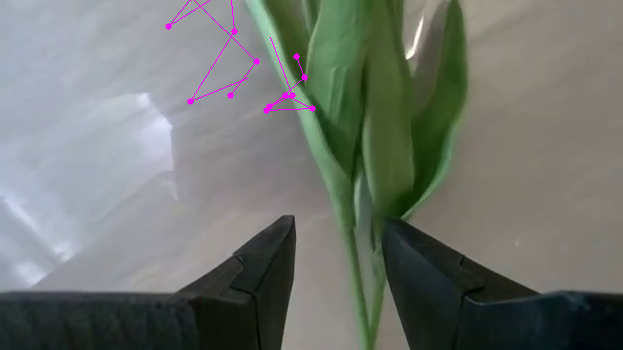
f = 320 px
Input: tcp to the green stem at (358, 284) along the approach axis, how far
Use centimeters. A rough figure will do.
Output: approximately 1 cm
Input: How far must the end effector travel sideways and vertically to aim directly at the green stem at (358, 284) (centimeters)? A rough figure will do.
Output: right 1 cm, down 3 cm
